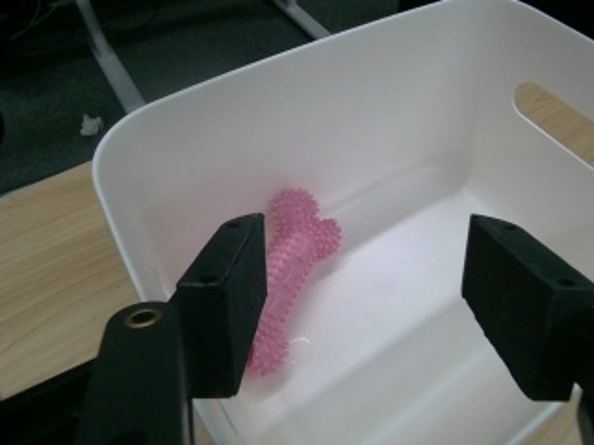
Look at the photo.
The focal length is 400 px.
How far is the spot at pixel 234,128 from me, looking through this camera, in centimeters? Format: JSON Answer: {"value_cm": 21.5}
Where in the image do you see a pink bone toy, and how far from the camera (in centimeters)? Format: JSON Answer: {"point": [290, 269], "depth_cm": 25.2}
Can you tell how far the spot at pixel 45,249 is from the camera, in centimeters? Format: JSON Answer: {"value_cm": 30.9}
